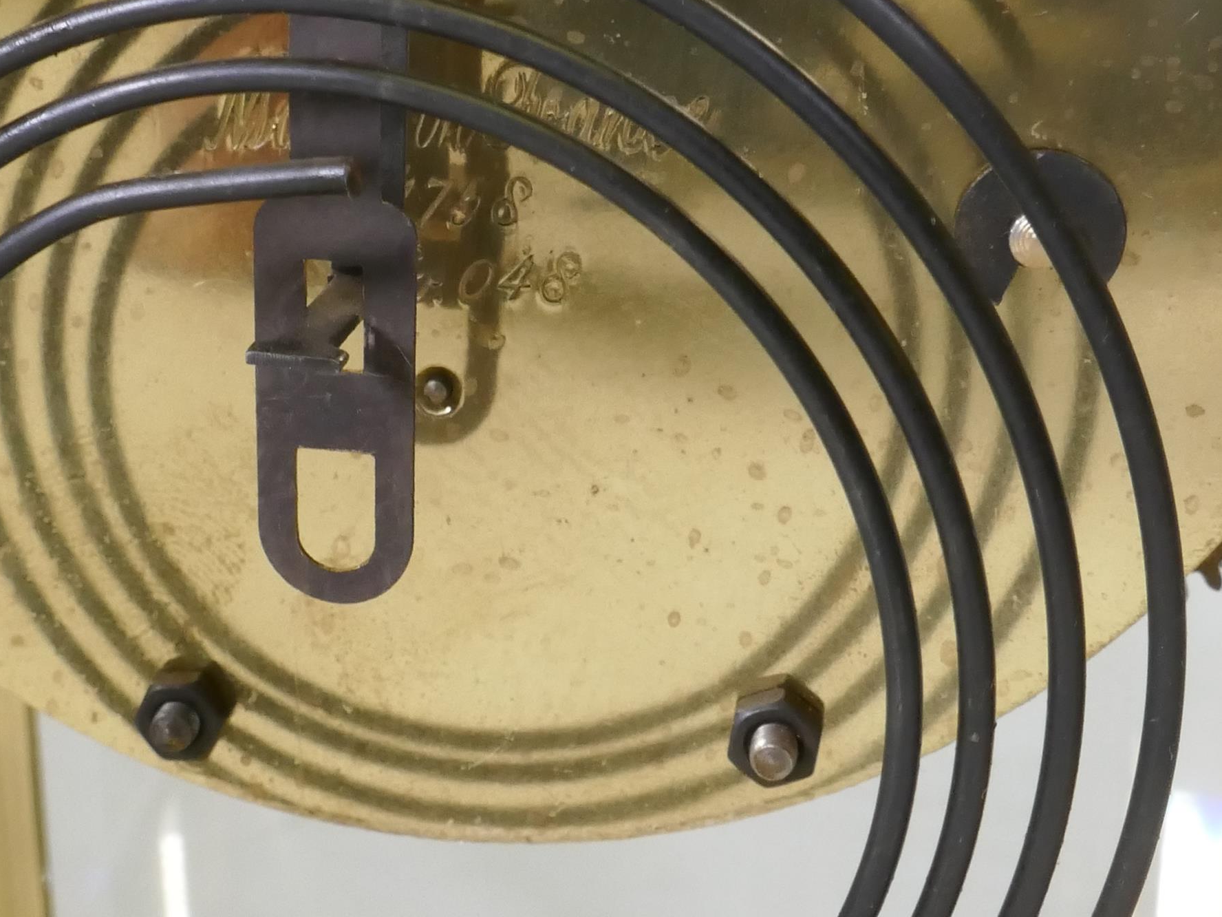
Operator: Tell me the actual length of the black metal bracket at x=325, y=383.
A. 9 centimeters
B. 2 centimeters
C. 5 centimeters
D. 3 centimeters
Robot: B.
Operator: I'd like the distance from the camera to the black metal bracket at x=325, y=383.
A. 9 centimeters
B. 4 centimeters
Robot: A.
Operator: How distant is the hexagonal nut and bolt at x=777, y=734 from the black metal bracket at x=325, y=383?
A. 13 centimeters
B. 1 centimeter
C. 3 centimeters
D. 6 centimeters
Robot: C.
